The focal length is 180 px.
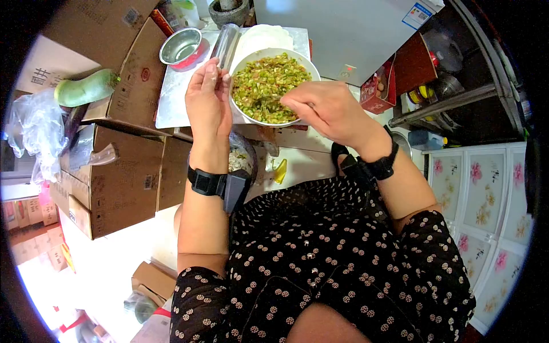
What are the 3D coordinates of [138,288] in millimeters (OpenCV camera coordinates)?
(-776, 683, 659)

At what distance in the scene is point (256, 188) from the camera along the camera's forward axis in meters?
0.778

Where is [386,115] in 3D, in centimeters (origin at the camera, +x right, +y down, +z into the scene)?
(67.1, -33.6, 81.0)

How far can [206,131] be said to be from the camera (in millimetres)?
238

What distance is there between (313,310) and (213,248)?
19.0 cm

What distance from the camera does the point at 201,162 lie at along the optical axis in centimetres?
25.0

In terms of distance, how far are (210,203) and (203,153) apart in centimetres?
8.3

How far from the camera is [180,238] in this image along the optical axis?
27.2cm

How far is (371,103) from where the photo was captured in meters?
0.672

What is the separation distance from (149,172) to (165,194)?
0.123 m

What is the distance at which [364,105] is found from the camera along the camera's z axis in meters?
0.750

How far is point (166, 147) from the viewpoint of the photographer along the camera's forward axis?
55.6cm

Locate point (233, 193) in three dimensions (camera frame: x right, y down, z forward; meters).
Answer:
(-0.053, 0.030, 0.258)

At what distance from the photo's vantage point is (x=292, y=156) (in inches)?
33.02

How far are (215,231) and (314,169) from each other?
26.69 inches

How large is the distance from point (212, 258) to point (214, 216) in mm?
75

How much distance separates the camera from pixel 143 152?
0.451 meters
